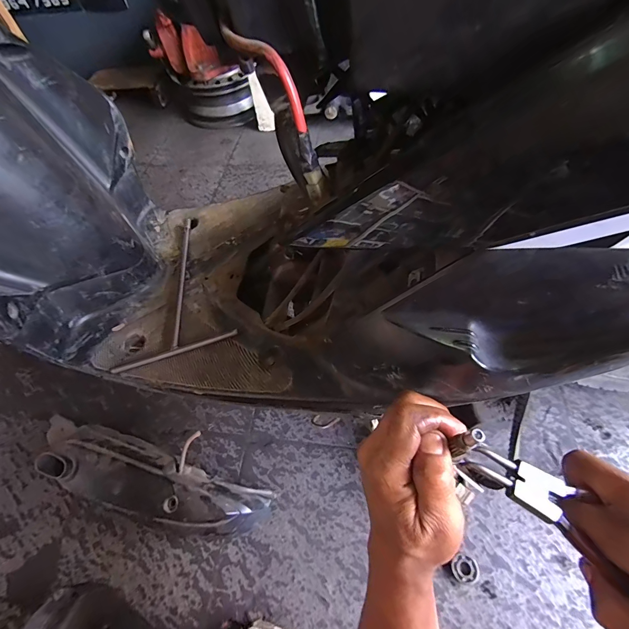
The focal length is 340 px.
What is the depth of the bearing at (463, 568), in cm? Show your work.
Edge pixels: (464, 553), (464, 584)
True size ≈ 4.7 cm
Size in pixels = 584 − 553 = 31 px
Depth = focal length × true size ÷ size in pixels = 340 × 4.7 ÷ 31 = 51.5 cm
